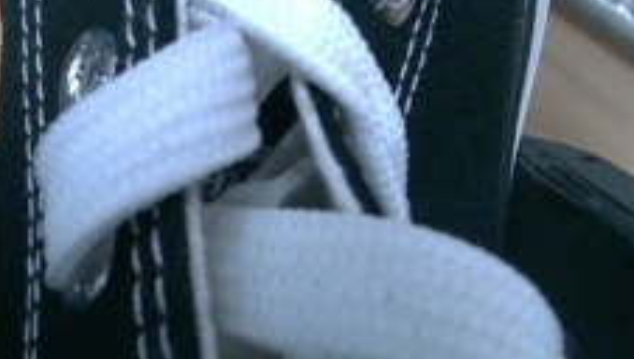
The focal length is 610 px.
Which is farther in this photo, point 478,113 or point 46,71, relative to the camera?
point 478,113

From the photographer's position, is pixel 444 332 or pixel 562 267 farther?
pixel 562 267

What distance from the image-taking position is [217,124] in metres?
0.052

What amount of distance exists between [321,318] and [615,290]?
0.135ft

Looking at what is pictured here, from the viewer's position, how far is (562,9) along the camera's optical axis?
25.1 cm

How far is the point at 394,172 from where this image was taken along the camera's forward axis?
6.4 cm

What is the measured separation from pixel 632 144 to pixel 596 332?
185 mm

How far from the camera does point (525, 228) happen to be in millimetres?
89

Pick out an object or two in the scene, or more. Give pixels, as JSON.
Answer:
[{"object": "laces", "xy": [284, 220]}]

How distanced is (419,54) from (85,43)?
0.124 ft

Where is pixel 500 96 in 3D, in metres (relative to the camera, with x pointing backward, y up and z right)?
(-0.080, 0.011, 0.022)

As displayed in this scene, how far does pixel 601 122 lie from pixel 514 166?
17.6 centimetres

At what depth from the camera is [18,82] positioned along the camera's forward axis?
5.7 centimetres

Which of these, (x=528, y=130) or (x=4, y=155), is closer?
(x=4, y=155)

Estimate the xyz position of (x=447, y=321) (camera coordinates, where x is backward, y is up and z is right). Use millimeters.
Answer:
(-54, -12, 10)

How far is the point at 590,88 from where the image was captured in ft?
0.810

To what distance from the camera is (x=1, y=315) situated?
0.061 metres

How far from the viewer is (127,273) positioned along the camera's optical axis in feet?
0.178
